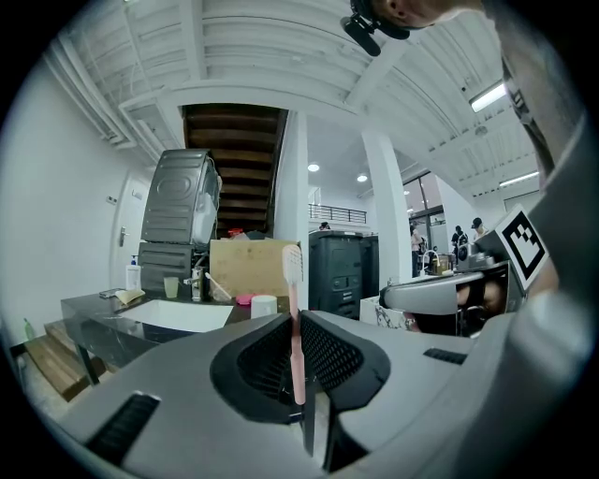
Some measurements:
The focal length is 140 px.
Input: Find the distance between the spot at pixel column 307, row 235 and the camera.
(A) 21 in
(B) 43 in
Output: B
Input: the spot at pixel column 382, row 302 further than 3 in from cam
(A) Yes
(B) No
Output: A
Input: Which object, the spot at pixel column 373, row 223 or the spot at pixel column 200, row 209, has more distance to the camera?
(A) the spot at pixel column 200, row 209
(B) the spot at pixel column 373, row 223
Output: B
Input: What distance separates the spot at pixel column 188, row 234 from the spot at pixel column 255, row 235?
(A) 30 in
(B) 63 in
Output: A
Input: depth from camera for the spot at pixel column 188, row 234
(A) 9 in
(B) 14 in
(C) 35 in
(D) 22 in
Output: C
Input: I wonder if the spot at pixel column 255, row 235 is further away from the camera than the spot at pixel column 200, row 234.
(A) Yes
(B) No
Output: A
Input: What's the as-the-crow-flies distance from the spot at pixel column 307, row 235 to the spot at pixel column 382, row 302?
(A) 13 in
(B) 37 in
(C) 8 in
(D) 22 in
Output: B
